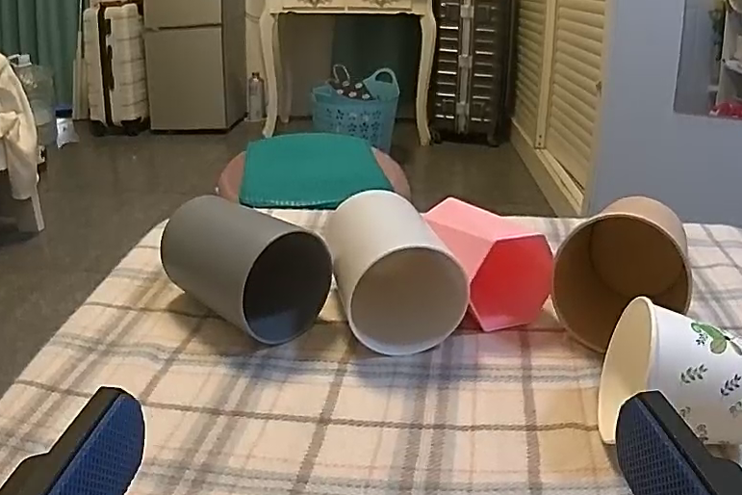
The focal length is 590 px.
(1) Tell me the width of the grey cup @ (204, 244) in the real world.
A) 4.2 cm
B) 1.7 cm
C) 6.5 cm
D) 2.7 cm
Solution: C
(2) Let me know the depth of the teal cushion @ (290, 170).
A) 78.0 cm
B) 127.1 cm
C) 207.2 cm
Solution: A
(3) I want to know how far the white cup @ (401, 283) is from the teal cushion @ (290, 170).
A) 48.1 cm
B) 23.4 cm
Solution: A
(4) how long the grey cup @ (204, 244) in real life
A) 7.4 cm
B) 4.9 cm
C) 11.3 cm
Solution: C
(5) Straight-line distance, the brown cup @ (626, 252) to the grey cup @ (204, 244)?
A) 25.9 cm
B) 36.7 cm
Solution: A
